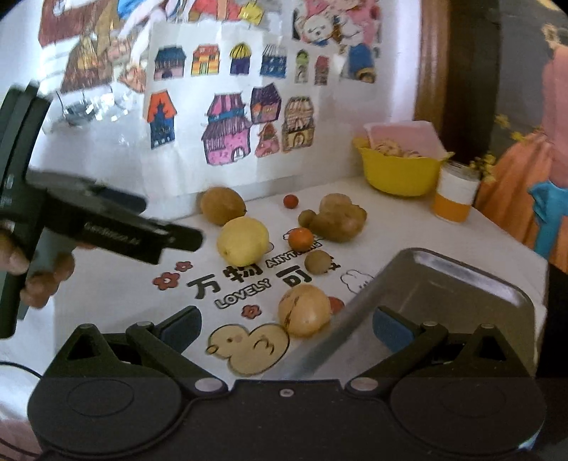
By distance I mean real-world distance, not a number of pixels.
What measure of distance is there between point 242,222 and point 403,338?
22.8 cm

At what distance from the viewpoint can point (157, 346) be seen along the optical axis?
6.9 cm

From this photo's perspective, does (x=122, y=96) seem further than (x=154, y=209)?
No

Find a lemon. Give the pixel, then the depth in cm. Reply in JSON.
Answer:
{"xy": [243, 241], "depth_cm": 28.0}

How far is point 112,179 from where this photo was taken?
0.30 m

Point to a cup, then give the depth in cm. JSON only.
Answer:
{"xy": [454, 195], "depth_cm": 40.8}

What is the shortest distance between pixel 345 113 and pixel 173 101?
35.4 cm

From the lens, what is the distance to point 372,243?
365 millimetres

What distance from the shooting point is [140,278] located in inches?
10.74

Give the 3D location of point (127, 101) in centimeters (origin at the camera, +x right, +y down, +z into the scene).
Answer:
(-20.8, -18.6, 26.2)

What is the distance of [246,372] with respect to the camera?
19.2cm

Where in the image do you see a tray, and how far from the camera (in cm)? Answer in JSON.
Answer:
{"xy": [443, 283], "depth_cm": 28.7}

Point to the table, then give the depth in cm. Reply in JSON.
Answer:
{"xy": [124, 304], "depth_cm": 23.6}

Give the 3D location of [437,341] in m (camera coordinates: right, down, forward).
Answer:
(0.049, 0.031, 0.072)

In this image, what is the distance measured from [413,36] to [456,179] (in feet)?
1.32

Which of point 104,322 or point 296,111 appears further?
point 296,111

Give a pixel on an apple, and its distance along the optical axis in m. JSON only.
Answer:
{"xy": [305, 310], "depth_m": 0.213}

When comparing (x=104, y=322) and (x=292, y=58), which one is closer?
(x=104, y=322)

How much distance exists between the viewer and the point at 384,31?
442mm

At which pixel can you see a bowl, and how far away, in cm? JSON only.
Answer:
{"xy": [401, 174], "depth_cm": 45.6}

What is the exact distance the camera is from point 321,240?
363mm

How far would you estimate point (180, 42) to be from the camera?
25.5 centimetres

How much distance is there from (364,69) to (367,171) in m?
0.24
